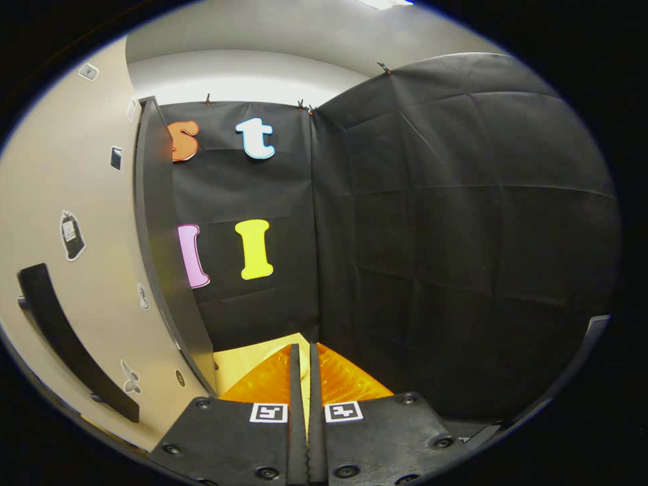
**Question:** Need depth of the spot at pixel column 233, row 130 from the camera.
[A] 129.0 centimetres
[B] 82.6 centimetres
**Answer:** B

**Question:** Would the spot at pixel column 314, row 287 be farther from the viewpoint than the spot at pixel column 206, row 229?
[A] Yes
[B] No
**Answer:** A

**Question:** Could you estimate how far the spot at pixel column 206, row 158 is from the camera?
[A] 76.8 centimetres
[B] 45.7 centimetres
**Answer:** A

